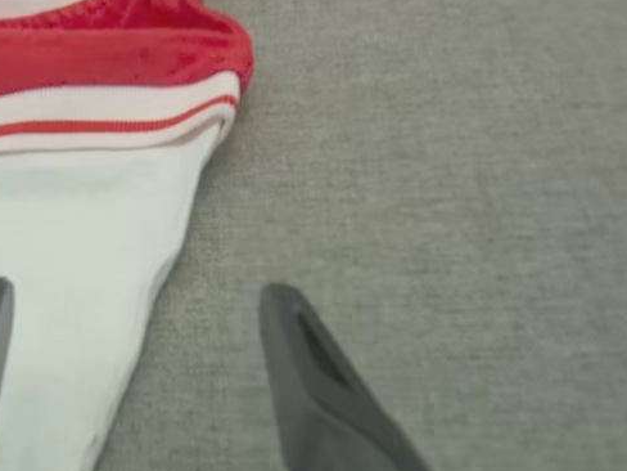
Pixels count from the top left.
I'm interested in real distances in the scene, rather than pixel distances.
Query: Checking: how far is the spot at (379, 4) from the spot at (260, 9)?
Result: 3.5 centimetres
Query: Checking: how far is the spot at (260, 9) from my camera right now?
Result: 19.4 centimetres
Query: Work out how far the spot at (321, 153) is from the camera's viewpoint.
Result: 15.8 centimetres
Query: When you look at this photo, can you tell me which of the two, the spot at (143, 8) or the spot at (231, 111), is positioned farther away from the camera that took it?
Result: the spot at (143, 8)
